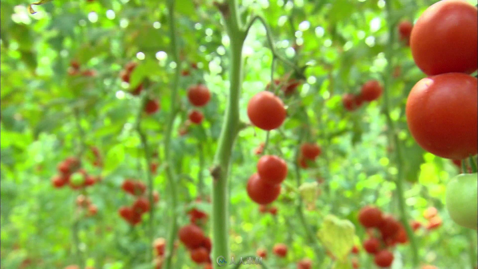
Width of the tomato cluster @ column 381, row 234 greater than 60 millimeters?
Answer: Yes.
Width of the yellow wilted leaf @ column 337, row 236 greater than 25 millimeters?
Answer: Yes.
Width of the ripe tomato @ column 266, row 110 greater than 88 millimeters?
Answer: No.
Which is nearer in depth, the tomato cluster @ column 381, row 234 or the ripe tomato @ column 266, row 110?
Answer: The ripe tomato.
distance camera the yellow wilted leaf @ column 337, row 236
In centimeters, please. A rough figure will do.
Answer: 91 centimeters.
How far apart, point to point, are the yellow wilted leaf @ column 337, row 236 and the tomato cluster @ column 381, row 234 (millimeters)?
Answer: 627 millimeters.
